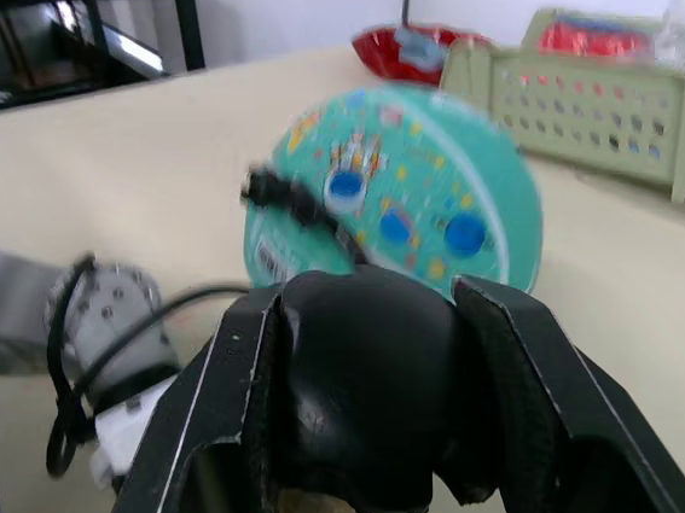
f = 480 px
How far away does point (440,139) sit from the point where this was shot, in m? Return JSON.
Answer:
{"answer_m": 0.229}
How far away does point (385,53) sit from the point where this was shot, in m? Return JSON.
Answer:
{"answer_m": 0.761}
How far away does point (307,252) sit from the point where this was shot, in m? Return JSON.
Answer:
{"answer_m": 0.229}
How far away does point (61,324) sit from the point where this was shot, in m? Return JSON.
Answer:
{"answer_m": 0.228}
How far away does point (435,343) sit from the point where this was shot, in m? Return JSON.
Answer:
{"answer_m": 0.074}
How far away does point (162,435) sit from the point where this was shot, in m? Return JSON.
Answer:
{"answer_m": 0.057}
